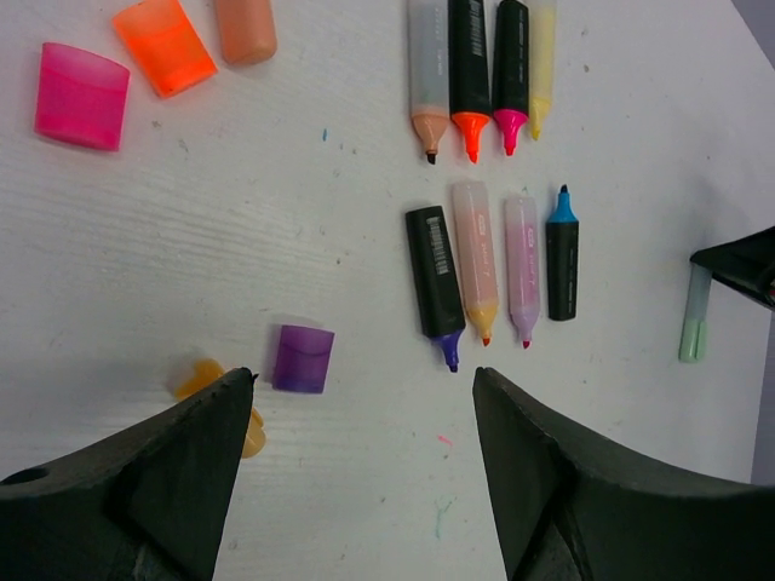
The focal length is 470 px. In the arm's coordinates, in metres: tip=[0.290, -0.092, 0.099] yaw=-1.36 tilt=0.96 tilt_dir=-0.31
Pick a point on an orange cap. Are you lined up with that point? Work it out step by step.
Orange cap: at (154, 29)
Going straight down, the gripper lands at: (262, 338)
Error right in the image ≈ -0.047 m
Error up in the image ≈ 0.123 m
Image right, in the arm's axes = (cos(yaw), sin(yaw)) = (cos(-1.36), sin(-1.36)) = (0.209, -0.978)
Image up, in the arm's axes = (-sin(yaw), cos(yaw)) = (0.978, 0.209)
Move = error right × image right + error up × image up = -0.047 × (0.209, -0.978) + 0.123 × (0.978, 0.209) = (0.110, 0.072) m
Goal = tip + move = (0.290, -0.092) + (0.110, 0.072) = (0.400, -0.020) m
Length of the move = √(0.110² + 0.072²) = 0.131 m
Lined up (within 0.02 m)? 0.131 ≥ 0.02, so no
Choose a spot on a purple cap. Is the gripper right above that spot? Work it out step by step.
Purple cap: at (305, 347)
Going straight down, the gripper lands at: (262, 338)
Error right in the image ≈ 0.016 m
Error up in the image ≈ -0.003 m
Image right, in the arm's axes = (cos(yaw), sin(yaw)) = (cos(-1.36), sin(-1.36)) = (0.209, -0.978)
Image up, in the arm's axes = (-sin(yaw), cos(yaw)) = (0.978, 0.209)
Move = error right × image right + error up × image up = 0.016 × (0.209, -0.978) + (-0.003) × (0.978, 0.209) = (0.000, -0.016) m
Goal = tip + move = (0.290, -0.092) + (0.000, -0.016) = (0.290, -0.108) m
Length of the move = √(0.000² + (-0.016)²) = 0.016 m
Lined up (within 0.02 m)? 0.016 < 0.02, so yes
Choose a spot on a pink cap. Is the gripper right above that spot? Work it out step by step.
Pink cap: at (81, 90)
Going straight down, the gripper lands at: (262, 338)
Error right in the image ≈ -0.071 m
Error up in the image ≈ 0.095 m
Image right, in the arm's axes = (cos(yaw), sin(yaw)) = (cos(-1.36), sin(-1.36)) = (0.209, -0.978)
Image up, in the arm's axes = (-sin(yaw), cos(yaw)) = (0.978, 0.209)
Move = error right × image right + error up × image up = -0.071 × (0.209, -0.978) + 0.095 × (0.978, 0.209) = (0.078, 0.089) m
Goal = tip + move = (0.290, -0.092) + (0.078, 0.089) = (0.368, -0.003) m
Length of the move = √(0.078² + 0.089²) = 0.118 m
Lined up (within 0.02 m)? 0.118 ≥ 0.02, so no
